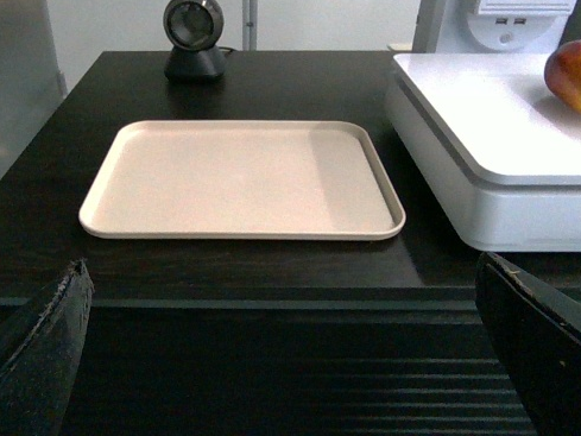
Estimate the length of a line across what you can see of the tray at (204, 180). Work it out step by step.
Physical span: about 30.2 cm
Edge pixels: (95, 180), (387, 180)
Apparent span = 387 - 95 = 292 px
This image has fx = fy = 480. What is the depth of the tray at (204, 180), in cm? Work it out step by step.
Distance from the camera = focal length * physical span / apparent span = 480 * 30.2 / 292 = 49.6 cm
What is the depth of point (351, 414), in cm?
44.7
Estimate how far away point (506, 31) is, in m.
0.641
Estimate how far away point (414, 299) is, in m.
0.383
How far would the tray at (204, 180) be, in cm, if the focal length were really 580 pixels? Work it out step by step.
Distance from the camera = focal length * physical span / apparent span = 580 * 30.2 / 292 = 60.0 cm
